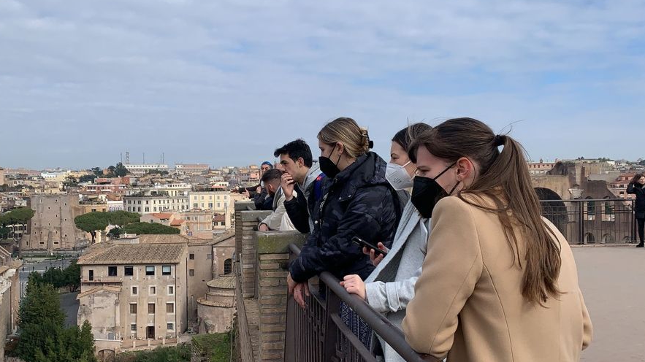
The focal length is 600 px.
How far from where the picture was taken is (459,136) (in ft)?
6.94

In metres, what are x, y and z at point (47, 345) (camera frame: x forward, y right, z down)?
(39.94, -18.35, 10.98)

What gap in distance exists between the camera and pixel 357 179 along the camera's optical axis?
3.41m

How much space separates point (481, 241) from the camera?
1740 mm

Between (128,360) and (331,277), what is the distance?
48920 millimetres

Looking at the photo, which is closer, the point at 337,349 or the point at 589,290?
the point at 337,349

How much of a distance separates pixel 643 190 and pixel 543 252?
11332mm

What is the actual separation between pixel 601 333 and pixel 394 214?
3393 millimetres

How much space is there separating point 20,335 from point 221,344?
1486 inches

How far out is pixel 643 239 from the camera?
1251cm

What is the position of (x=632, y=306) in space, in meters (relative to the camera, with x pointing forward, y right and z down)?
(6.65, 3.42, 1.39)

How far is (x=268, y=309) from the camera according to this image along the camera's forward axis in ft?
15.0

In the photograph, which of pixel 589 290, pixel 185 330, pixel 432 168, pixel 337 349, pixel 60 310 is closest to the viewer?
pixel 432 168

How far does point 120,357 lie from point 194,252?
13.2 metres

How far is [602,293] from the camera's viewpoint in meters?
7.42

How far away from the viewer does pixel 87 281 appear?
5183 cm

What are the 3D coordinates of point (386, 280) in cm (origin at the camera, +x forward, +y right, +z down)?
(252, 27, 42)

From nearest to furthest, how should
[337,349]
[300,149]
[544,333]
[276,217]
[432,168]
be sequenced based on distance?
[544,333] < [432,168] < [337,349] < [300,149] < [276,217]

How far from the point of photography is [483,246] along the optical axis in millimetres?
1739

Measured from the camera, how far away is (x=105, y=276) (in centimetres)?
5225

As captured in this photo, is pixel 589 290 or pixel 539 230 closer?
pixel 539 230

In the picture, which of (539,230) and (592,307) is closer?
(539,230)

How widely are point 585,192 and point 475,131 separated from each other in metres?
22.1
